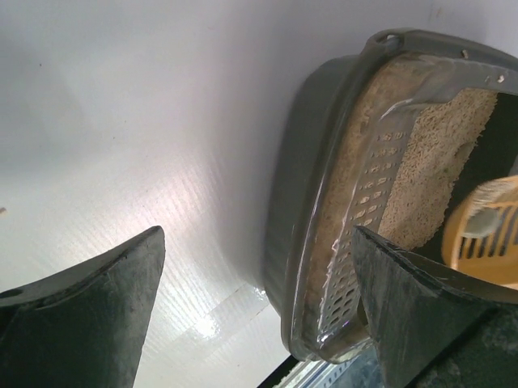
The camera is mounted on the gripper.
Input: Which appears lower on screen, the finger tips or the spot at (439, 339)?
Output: the spot at (439, 339)
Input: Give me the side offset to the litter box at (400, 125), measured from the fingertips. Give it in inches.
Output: right 3.4 in
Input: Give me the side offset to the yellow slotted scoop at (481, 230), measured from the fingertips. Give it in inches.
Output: right 7.3 in
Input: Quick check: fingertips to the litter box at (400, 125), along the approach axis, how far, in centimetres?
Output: 7.0 cm
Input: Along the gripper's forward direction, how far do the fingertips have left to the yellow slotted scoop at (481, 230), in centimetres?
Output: 6.1 cm
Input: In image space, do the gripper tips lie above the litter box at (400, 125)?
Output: no
